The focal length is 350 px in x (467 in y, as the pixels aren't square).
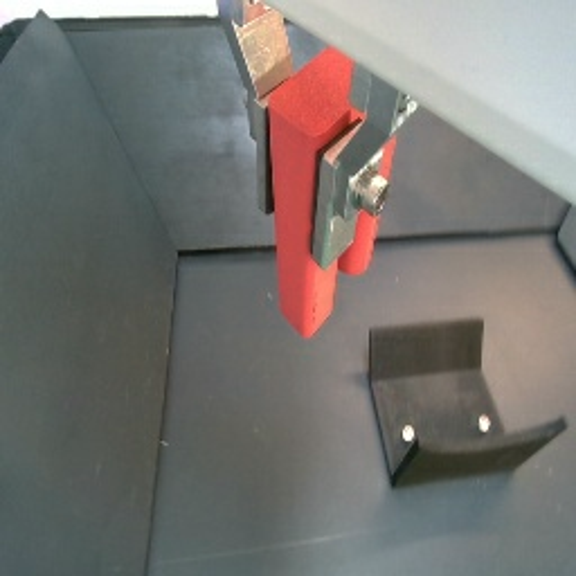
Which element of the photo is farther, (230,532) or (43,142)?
(43,142)

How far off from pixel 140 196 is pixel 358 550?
35.3cm

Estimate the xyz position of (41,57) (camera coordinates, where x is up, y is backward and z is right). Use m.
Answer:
(0.181, -0.361, -0.248)

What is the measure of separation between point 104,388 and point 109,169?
0.19m

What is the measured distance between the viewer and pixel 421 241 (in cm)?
46.1

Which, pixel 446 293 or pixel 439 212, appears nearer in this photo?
pixel 446 293

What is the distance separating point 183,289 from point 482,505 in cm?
34.1

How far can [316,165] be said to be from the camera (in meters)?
0.12

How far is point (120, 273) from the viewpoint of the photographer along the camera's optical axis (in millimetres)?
347

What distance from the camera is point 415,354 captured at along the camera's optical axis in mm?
355

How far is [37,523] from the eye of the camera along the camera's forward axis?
22.6 cm

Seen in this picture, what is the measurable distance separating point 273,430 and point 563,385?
30.6cm

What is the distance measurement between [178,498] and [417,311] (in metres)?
0.29

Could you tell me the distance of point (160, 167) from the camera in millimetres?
417

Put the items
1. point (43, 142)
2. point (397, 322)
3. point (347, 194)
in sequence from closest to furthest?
point (347, 194) → point (43, 142) → point (397, 322)

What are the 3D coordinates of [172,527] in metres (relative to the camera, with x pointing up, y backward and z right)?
(-0.149, -0.291, -0.091)

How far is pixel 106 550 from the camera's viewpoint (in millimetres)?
252

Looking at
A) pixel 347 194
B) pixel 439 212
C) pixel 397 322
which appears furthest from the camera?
pixel 439 212

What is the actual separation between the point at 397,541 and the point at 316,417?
0.10m

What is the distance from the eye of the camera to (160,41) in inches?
16.02

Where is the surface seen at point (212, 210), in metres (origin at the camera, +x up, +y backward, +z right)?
(0.073, -0.427, -0.083)

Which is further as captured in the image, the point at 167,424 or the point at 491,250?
the point at 491,250

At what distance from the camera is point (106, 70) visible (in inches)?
15.90
